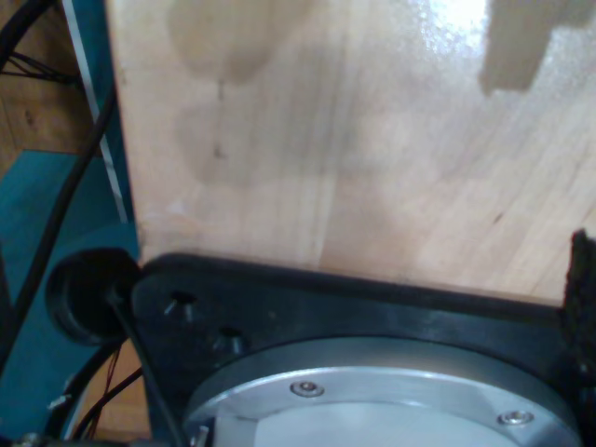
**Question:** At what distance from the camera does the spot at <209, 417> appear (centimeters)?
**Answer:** 15cm.

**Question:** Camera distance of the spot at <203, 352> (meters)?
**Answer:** 0.15m.

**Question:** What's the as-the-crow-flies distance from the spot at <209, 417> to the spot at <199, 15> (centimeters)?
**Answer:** 11cm.

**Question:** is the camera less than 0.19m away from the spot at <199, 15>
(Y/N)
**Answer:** Y.

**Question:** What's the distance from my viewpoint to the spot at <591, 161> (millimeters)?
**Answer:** 109mm.

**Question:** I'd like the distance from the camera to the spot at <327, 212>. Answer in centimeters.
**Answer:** 12cm.

